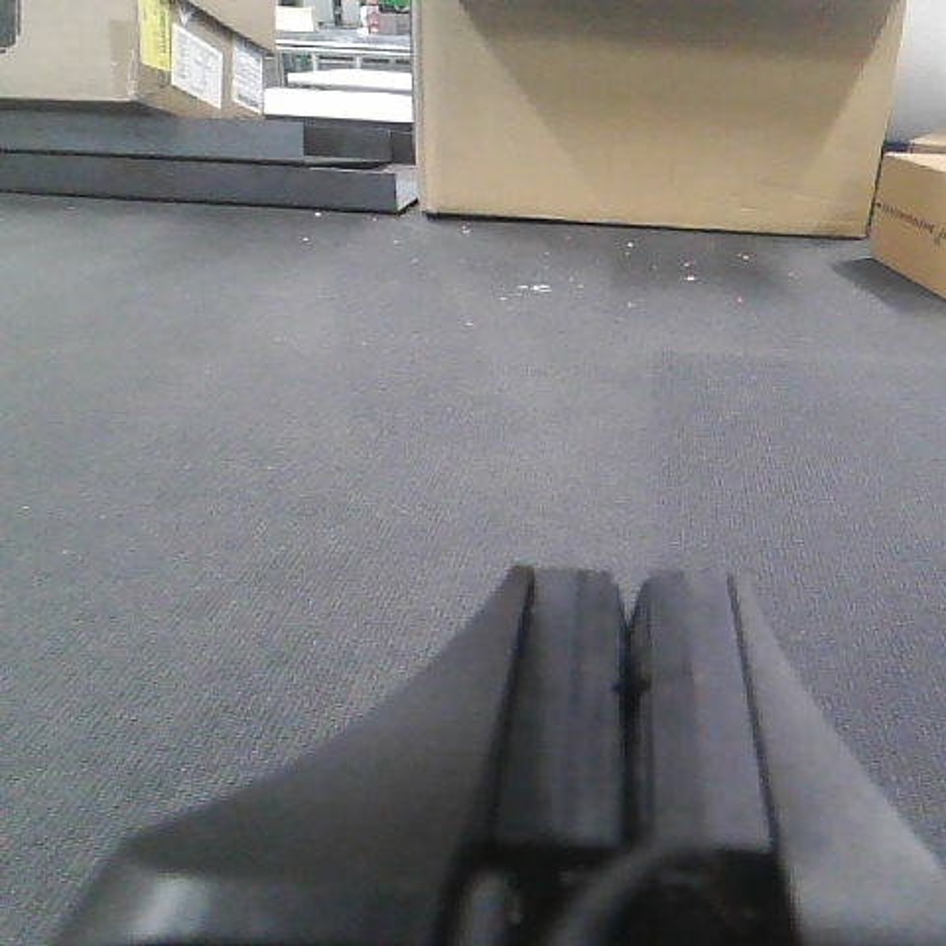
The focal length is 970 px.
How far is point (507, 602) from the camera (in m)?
0.110
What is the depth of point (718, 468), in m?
0.471
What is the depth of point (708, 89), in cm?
90.4
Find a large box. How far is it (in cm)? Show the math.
Position in the image: (716, 113)
Endpoints: (422, 118), (885, 118)
Size in the image = 885 - 422 = 463 px
Physical size ~ 43.6 cm
Depth = focal length * physical size / size in the image = 970 * 43.6 / 463 = 91.3 cm
